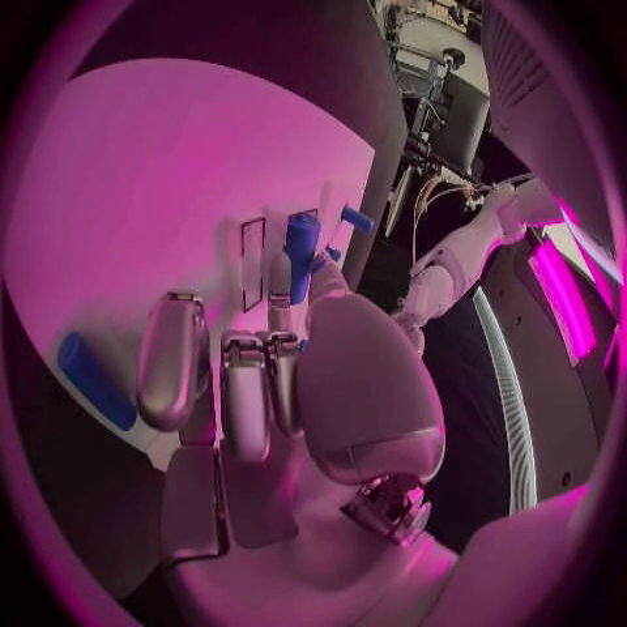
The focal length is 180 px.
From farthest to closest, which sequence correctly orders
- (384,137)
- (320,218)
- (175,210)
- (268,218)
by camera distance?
(384,137) → (320,218) → (268,218) → (175,210)

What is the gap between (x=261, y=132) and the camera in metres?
0.081

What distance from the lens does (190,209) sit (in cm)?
6.9

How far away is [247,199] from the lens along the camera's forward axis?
0.097m

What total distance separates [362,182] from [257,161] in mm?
224

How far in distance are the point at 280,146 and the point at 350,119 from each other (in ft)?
0.380

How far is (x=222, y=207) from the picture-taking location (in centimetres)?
8.5

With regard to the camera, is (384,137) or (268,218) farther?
(384,137)

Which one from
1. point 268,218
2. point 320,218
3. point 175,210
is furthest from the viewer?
point 320,218

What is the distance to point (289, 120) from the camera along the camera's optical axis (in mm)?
91

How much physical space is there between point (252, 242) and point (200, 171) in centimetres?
4.5

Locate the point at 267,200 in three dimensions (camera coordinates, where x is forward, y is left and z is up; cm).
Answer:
(11.1, 2.9, 6.2)

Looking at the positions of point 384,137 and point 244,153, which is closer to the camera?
point 244,153

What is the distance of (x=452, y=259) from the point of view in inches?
11.63

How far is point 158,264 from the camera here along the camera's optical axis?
0.214 feet

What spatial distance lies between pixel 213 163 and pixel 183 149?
0.017 metres

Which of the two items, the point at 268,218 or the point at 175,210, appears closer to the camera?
the point at 175,210

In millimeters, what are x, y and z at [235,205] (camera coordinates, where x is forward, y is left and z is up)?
(92, 43, 51)

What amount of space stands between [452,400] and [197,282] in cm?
161.1

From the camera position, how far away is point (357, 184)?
9.27 inches

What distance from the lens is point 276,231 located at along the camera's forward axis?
0.370 feet

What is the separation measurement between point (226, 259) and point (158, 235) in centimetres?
4.6

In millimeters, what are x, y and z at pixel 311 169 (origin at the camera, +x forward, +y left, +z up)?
(135, -2, 101)
